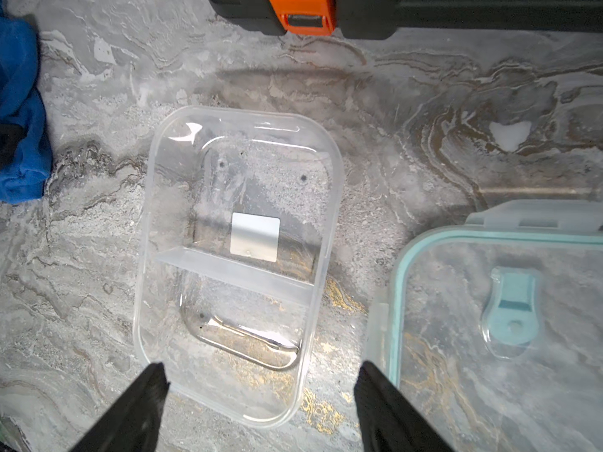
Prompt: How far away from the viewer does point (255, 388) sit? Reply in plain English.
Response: The camera's distance to point (255, 388) comes out to 0.249 m.

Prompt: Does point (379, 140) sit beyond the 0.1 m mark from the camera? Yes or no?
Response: yes

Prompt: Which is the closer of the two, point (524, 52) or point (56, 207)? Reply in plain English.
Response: Checking point (524, 52) against point (56, 207), the one with less depth is point (524, 52).

